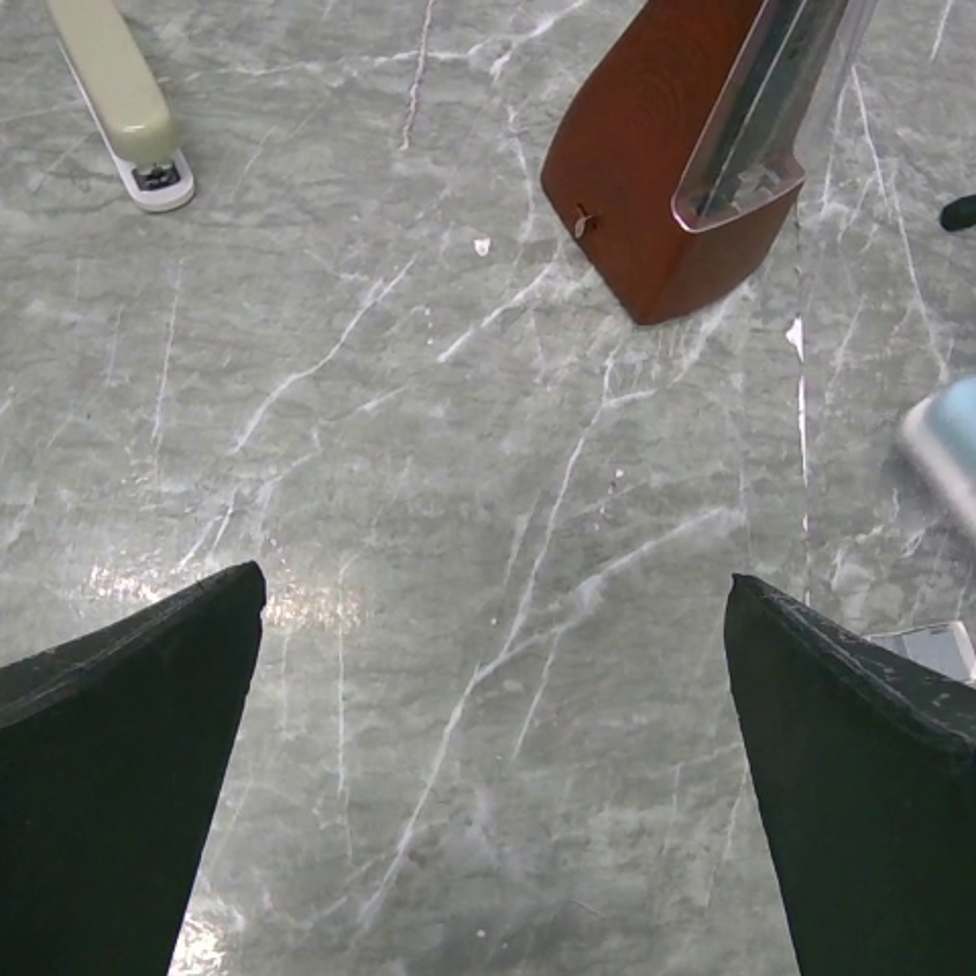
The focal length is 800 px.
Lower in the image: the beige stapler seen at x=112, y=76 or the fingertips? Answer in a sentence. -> The fingertips are lower in the image.
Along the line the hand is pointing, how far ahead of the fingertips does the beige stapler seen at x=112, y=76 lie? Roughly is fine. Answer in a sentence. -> Looking down the gripper's axis, the fingertips are behind the beige stapler seen at x=112, y=76 by 27 centimeters.
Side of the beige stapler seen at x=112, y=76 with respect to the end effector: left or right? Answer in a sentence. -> From the hand's current position, the beige stapler seen at x=112, y=76 is to the left.
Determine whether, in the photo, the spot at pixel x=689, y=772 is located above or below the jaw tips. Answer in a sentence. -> In the photo, the spot at pixel x=689, y=772 is below the jaw tips.
